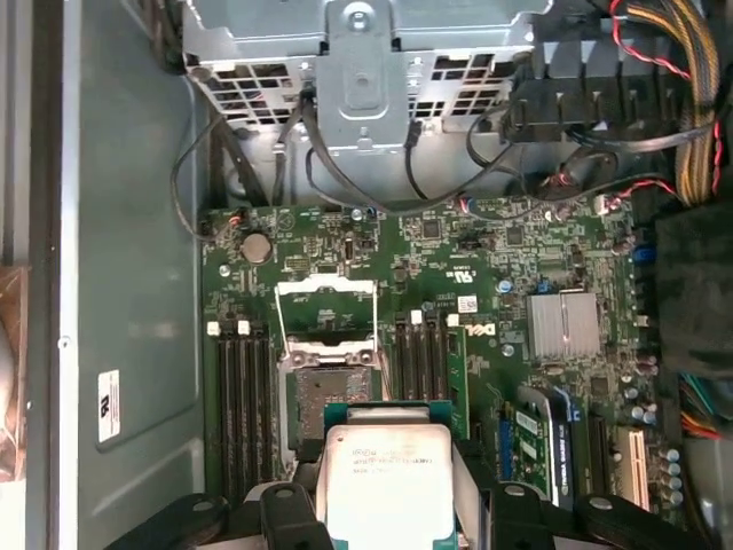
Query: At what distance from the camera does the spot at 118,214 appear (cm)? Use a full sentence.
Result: In camera coordinates, the spot at 118,214 has a depth of 22.2 centimetres.
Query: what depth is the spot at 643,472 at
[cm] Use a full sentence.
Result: The spot at 643,472 has a depth from the camera of 29.5 centimetres.
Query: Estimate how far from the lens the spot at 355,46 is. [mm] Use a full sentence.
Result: From the lens, the spot at 355,46 is about 245 millimetres away.
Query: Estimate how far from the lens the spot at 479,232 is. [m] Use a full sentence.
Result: Looking through the camera, the spot at 479,232 is about 0.319 metres away.
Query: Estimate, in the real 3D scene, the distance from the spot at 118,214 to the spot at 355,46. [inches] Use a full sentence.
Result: The estimated distance from the spot at 355,46 to the spot at 118,214 is 6.0 inches.
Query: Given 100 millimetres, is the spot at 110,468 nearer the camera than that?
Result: No
